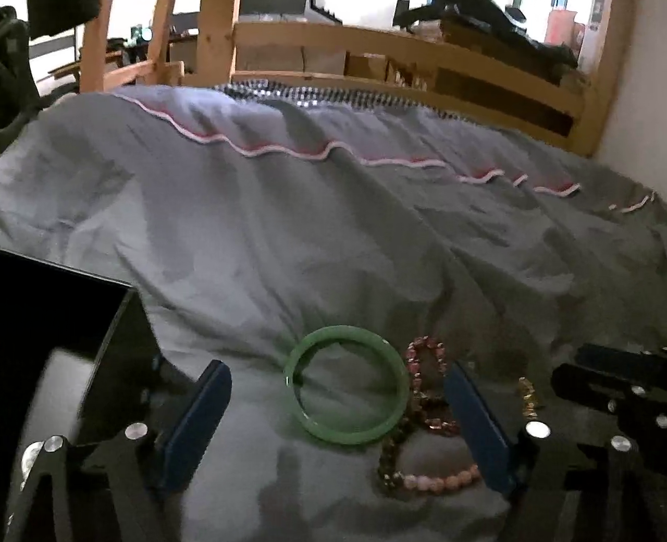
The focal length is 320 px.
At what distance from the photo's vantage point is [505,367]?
0.622 feet

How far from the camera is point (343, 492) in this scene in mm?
128

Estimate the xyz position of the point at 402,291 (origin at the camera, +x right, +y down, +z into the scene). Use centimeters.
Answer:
(4.7, 1.4, 21.5)

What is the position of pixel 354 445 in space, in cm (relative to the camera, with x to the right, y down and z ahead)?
(1.1, 9.2, 15.2)

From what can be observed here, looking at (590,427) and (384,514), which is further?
(590,427)

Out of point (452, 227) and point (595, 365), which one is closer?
point (595, 365)

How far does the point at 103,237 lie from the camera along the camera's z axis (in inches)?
7.28

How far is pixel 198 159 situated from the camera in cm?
29.6

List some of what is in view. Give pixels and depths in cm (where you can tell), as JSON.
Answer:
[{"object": "open black jewelry box", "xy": [31, 333]}, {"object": "green bangle", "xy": [346, 392]}, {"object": "grey duvet", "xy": [344, 229], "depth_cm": 25.3}, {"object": "wooden bed rail", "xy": [396, 57], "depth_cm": 65.4}]

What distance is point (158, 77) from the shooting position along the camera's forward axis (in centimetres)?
63.4

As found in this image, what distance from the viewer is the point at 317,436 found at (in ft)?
0.50

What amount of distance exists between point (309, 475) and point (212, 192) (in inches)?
9.22

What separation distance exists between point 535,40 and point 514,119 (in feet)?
0.90

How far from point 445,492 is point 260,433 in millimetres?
102

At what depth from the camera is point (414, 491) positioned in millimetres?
128

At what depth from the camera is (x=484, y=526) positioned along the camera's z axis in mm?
111

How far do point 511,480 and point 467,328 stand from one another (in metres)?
0.15

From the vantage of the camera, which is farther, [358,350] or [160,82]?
[160,82]
